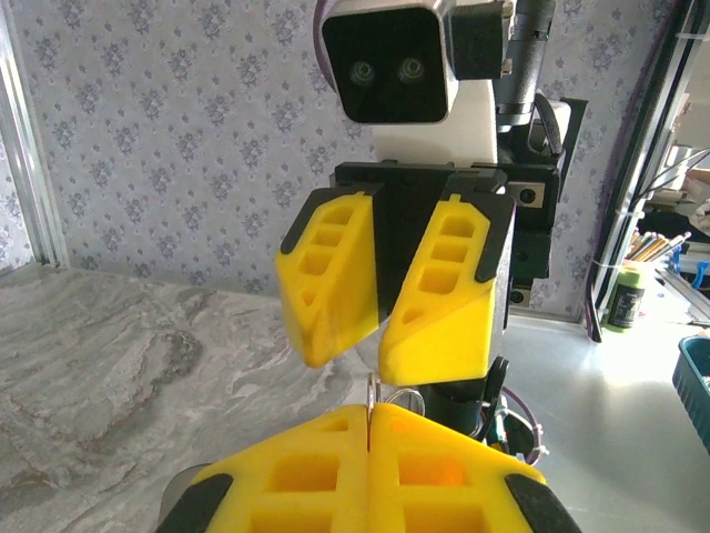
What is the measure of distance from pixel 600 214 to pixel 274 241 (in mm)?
557

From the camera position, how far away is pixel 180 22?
0.670m

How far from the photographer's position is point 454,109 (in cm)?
16.4

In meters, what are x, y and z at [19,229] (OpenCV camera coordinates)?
(-0.638, -0.071, 0.805)

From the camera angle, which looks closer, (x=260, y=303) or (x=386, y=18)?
(x=386, y=18)

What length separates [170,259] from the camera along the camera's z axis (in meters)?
0.848

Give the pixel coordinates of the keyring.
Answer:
[369,392]

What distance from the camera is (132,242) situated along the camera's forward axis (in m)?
0.844

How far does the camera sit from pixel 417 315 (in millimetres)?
119

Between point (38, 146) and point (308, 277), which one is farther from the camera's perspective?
point (38, 146)

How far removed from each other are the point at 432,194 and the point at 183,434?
1.406 ft

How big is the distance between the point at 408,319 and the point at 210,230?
2.475 ft

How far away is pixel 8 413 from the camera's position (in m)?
0.477

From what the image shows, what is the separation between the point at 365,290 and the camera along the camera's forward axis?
162 millimetres

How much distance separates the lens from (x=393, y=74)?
14.8 cm

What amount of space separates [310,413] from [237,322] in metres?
0.224

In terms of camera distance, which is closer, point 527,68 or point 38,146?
point 527,68

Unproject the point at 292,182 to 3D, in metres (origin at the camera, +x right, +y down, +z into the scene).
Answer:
(-0.117, -0.146, 0.752)
